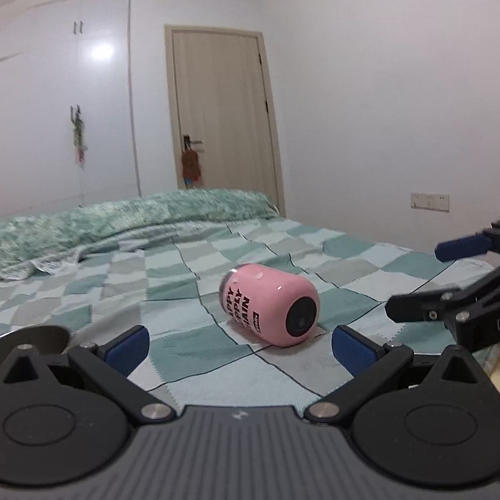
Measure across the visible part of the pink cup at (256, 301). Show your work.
True span: about 12.9 cm
Edges: (218, 291), (318, 319)
Span in the image = sqrt((318 - 218)^2 + (319 - 291)^2) = 104 px
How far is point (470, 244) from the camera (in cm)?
19.0
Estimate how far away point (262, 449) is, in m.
0.05
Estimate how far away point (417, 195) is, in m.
1.38
